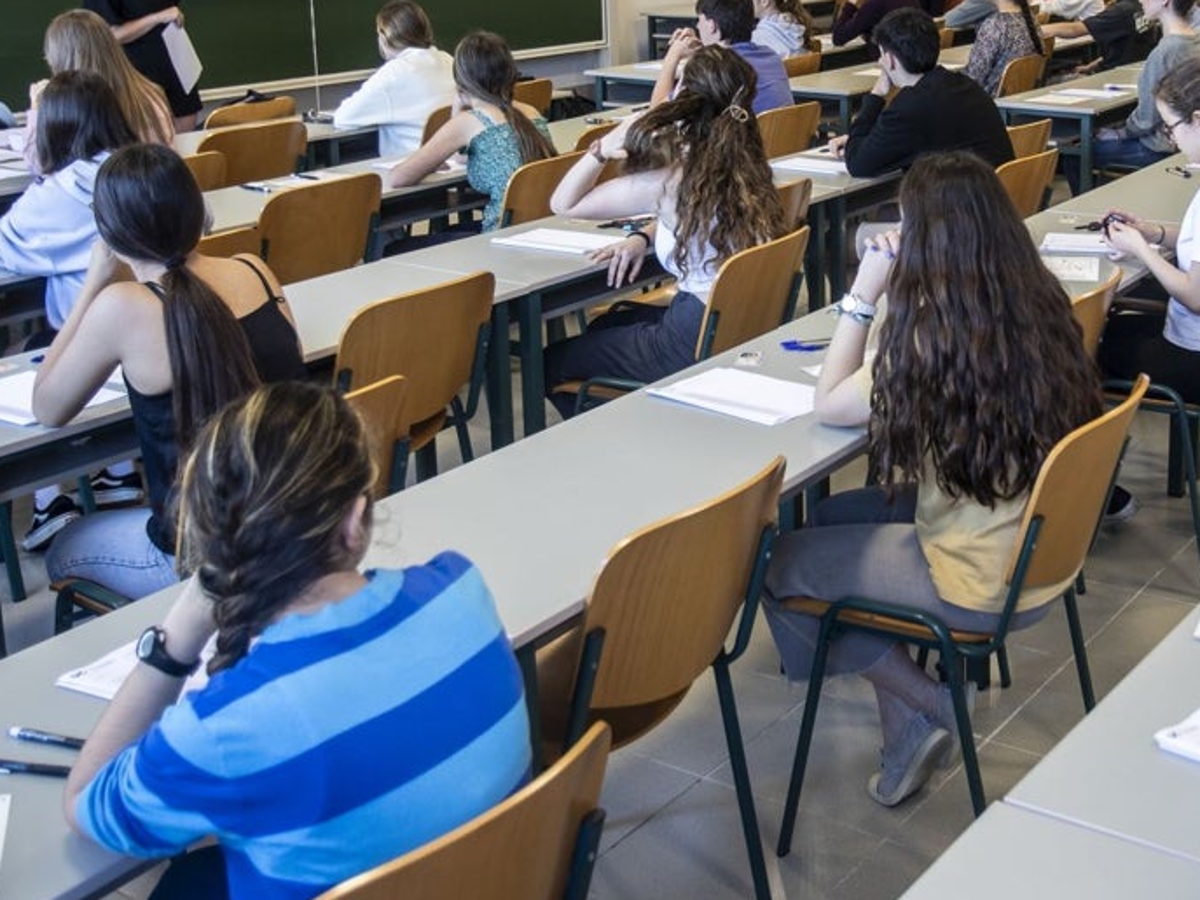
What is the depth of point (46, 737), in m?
1.832
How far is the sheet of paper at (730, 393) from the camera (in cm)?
307.4
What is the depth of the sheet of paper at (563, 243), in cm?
444.1
